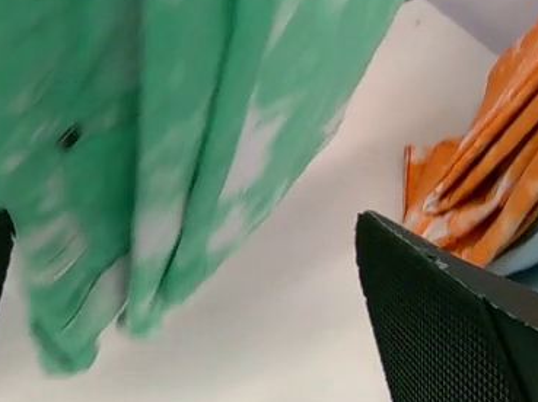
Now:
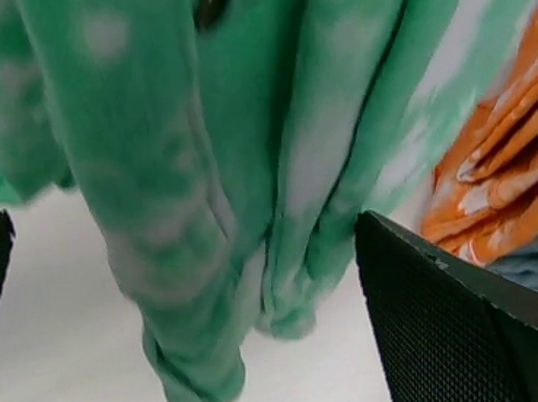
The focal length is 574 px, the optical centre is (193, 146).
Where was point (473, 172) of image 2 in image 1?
[437, 204]
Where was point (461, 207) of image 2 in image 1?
[425, 236]
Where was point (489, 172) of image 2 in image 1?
[450, 204]
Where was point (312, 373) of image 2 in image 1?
[285, 385]
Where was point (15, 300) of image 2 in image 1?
[14, 310]
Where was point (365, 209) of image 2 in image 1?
moved
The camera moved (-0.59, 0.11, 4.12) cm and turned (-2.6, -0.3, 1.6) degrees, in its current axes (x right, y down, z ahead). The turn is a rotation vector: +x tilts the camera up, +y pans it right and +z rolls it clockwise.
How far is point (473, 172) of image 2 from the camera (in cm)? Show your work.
Same point in image 1: (437, 204)
Lens distortion: small
With the camera's turn undone = (437, 204) rotated by (2.6, 0.3, -1.6) degrees = (441, 171)
Shift in x = 441 − 473 = -32 px
Pixels from centre = 441 − 193 = 248 px
Depth = (focal length × move right − pixels from centre × move ahead) / shift = (574 × (-0.59) − 248 × 4.12) / (-32) = (-338.66 − 1021.76) / (-32) = -1360.42 / (-32) = 42.5 cm
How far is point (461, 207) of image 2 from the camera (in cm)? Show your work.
Same point in image 1: (425, 236)
Lens distortion: small
With the camera's turn undone = (425, 236) rotated by (2.6, 0.3, -1.6) degrees = (429, 203)
Shift in x = 429 − 461 = -32 px
Pixels from centre = 429 − 193 = 236 px
Depth = (focal length × move right − pixels from centre × move ahead) / shift = (574 × (-0.59) − 236 × 4.12) / (-32) = (-338.66 − 972.32) / (-32) = -1310.98 / (-32) = 41.0 cm
